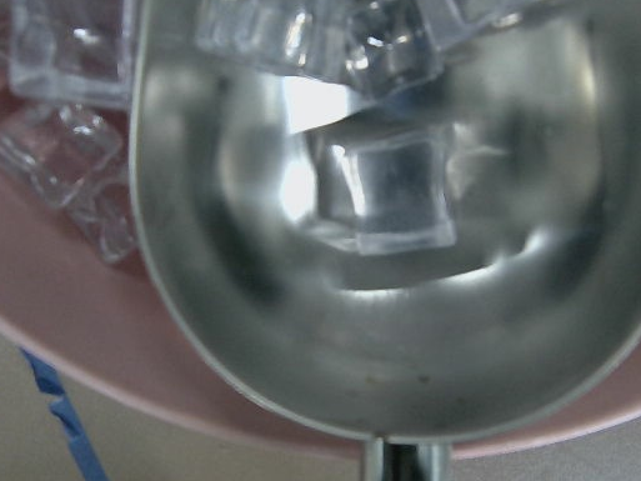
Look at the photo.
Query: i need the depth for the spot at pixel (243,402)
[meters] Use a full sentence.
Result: The spot at pixel (243,402) appears at a camera distance of 0.13 m.
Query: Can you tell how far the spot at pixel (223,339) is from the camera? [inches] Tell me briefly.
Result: The spot at pixel (223,339) sits 4 in from the camera.
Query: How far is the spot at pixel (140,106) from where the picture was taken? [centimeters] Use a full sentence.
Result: The spot at pixel (140,106) lies at roughly 11 cm from the camera.
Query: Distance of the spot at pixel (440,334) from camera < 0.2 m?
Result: yes
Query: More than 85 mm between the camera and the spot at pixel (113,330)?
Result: yes
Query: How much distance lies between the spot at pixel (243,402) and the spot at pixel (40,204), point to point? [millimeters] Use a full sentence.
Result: The vector from the spot at pixel (243,402) to the spot at pixel (40,204) has a length of 66 mm.
